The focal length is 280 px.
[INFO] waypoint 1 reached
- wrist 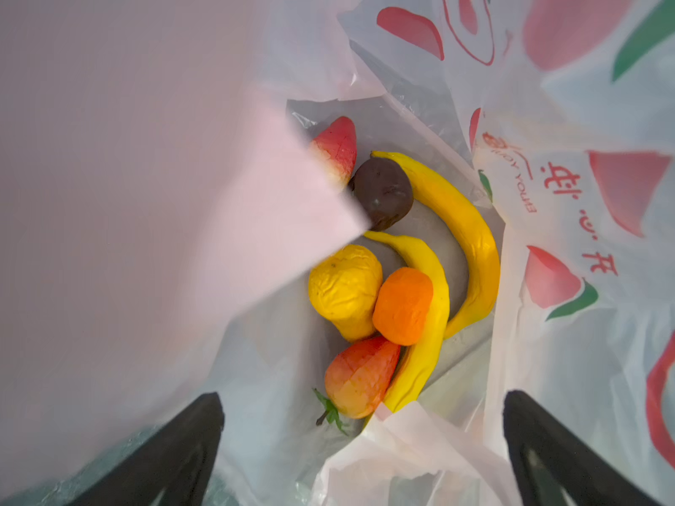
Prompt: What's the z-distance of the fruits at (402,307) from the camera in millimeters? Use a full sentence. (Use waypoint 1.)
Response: The fruits at (402,307) appear at a camera distance of 215 mm.

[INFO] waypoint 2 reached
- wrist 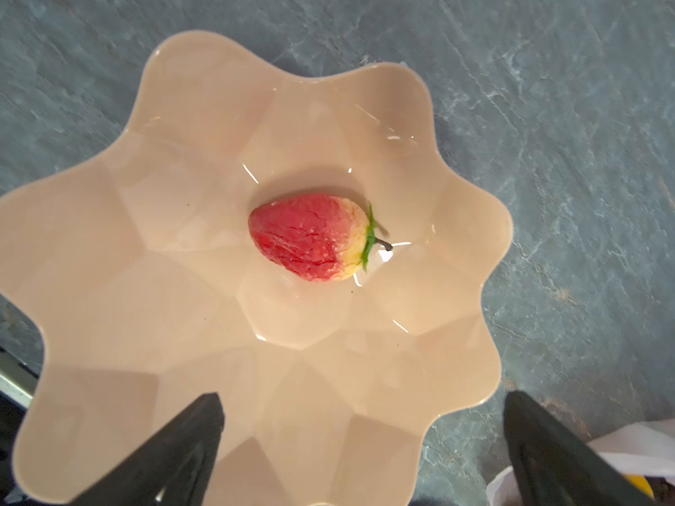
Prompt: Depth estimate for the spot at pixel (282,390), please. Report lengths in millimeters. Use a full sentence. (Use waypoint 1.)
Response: The camera sees the spot at pixel (282,390) at a depth of 265 mm.

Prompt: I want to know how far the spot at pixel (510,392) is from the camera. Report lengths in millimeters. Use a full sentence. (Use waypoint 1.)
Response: In camera coordinates, the spot at pixel (510,392) has a depth of 89 mm.

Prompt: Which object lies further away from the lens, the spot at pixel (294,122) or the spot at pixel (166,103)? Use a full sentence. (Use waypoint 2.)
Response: From the camera's viewpoint, the farther of the spot at pixel (294,122) and the spot at pixel (166,103) is the spot at pixel (294,122).

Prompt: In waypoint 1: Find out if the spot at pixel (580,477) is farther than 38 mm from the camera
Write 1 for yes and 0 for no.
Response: 1

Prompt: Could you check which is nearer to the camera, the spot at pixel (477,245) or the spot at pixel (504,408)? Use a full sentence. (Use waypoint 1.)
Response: From the camera's viewpoint, the closer of the spot at pixel (477,245) and the spot at pixel (504,408) is the spot at pixel (504,408).

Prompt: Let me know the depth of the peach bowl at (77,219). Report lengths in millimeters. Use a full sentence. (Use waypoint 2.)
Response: The z-distance from the camera to the peach bowl at (77,219) is 136 mm.

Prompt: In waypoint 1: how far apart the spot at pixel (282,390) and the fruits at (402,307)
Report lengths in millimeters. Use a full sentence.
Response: From the spot at pixel (282,390) to the fruits at (402,307) it is 137 mm.

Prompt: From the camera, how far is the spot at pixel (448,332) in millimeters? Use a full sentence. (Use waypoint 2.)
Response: The spot at pixel (448,332) has a depth from the camera of 195 mm.

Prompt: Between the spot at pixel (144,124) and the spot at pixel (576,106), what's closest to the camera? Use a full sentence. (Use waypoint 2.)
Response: Comparing how far the spot at pixel (144,124) and the spot at pixel (576,106) are from the camera, the nearer is the spot at pixel (144,124).

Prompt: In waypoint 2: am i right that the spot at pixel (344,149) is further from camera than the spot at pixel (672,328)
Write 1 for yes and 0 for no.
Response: 0

